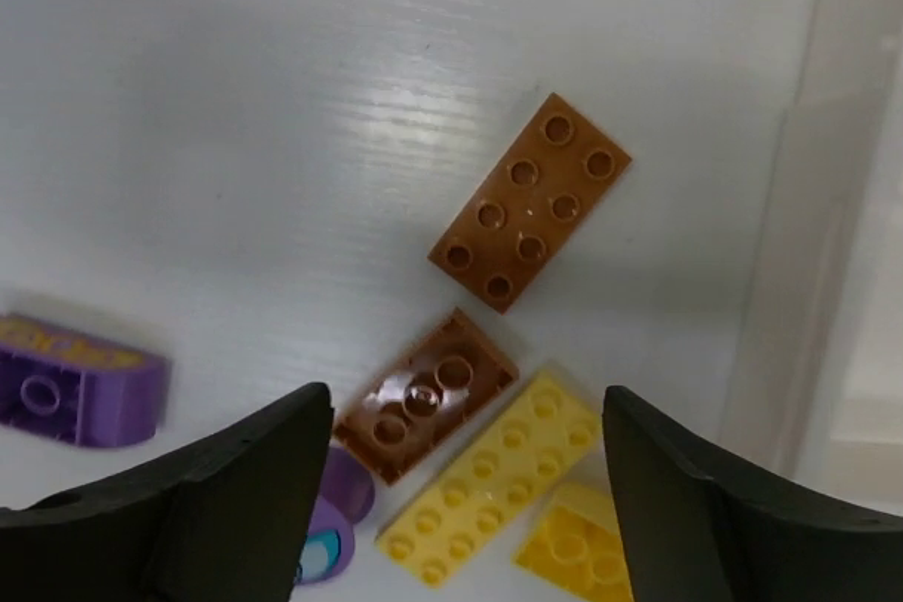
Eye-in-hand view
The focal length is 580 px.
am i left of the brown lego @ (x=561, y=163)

Yes.

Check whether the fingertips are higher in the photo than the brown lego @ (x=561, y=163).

No.

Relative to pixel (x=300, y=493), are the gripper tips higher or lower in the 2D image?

Higher.

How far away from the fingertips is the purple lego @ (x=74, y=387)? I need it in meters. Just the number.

0.141

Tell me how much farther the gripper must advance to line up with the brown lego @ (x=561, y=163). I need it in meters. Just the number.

0.071

